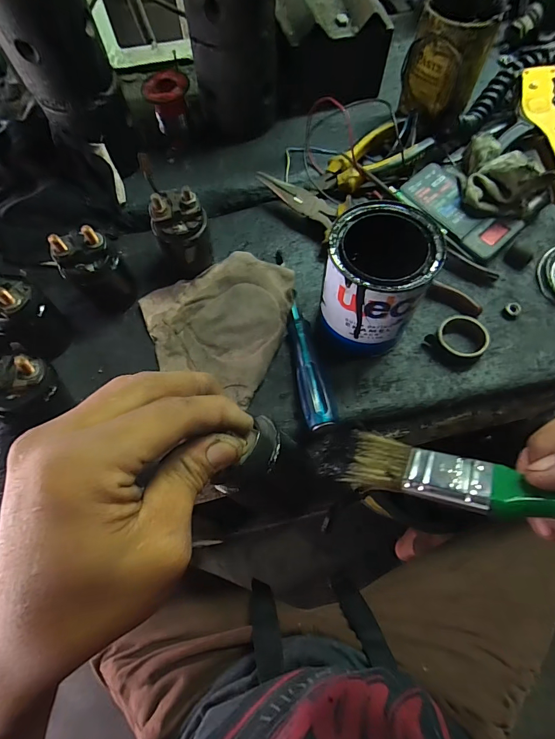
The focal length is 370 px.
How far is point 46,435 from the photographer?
0.142m

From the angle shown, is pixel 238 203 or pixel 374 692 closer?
pixel 374 692

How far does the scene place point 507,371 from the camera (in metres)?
0.334

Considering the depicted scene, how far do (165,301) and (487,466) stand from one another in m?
0.313

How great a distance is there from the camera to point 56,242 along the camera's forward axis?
29.0 centimetres

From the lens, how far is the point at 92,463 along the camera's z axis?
13.0 centimetres

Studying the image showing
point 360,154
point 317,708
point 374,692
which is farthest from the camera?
point 360,154

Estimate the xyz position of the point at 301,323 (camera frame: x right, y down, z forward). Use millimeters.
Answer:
(22, -43, 343)

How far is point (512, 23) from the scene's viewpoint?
1.644 feet

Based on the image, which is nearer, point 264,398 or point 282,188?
point 264,398

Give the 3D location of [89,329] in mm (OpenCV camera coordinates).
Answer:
(-185, -39, 361)

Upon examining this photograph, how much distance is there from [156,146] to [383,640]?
66.5cm

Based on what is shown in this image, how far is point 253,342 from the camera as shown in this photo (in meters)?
0.336

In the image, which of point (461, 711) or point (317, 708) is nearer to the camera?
point (317, 708)

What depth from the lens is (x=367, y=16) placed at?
1.306 feet

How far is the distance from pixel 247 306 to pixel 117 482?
0.231m

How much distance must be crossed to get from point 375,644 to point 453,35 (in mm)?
643

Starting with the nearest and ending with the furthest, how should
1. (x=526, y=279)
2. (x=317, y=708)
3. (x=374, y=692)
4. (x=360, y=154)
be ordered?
(x=317, y=708), (x=374, y=692), (x=526, y=279), (x=360, y=154)

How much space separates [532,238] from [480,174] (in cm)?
9.1

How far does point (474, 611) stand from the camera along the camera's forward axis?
482 mm

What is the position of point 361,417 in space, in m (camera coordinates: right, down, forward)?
(0.073, 0.042, 0.324)

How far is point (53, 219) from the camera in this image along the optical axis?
1.275 ft

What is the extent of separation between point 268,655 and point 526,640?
32.6 centimetres
